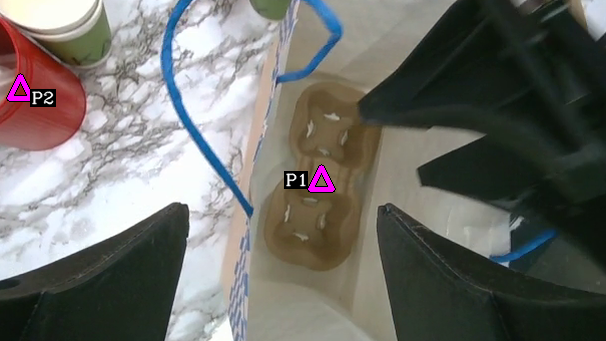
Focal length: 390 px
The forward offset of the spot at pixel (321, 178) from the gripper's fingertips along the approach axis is 20 centimeters.
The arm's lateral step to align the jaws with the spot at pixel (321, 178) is 3 centimeters right.
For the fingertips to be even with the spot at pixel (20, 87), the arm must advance 16 centimeters.
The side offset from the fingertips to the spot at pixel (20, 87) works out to 22 centimeters left.
